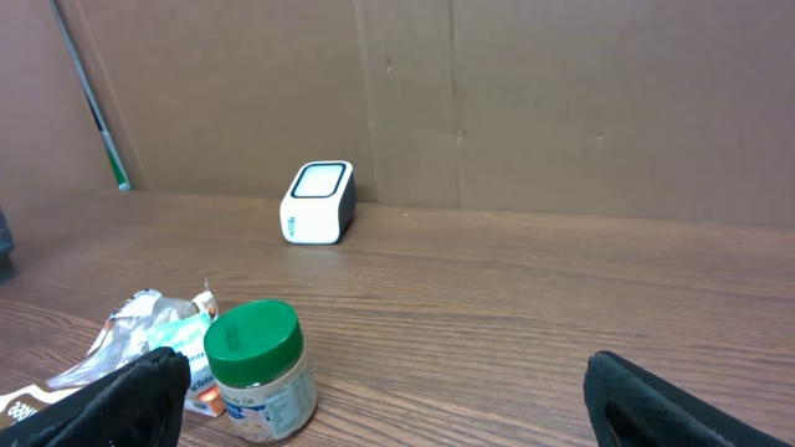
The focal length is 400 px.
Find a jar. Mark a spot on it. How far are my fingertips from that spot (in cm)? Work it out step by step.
Where the fingertips would meet: at (393, 369), depth ≈ 9.5 cm
Jar: at (255, 348), depth ≈ 26.4 cm
Ahead = object depth - fingertip depth = 26.4 - 9.5 = 16.9 cm
Right of the fingertips ≈ -9.1 cm
Down from the fingertips ≈ 4.8 cm
Distance = sqrt(ahead^2 + right^2 + down^2) = sqrt(16.9^2 + (-9.1)^2 + 4.8^2) = 19.8 cm
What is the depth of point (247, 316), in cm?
29.7
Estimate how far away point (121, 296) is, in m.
0.50
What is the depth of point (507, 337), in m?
0.37
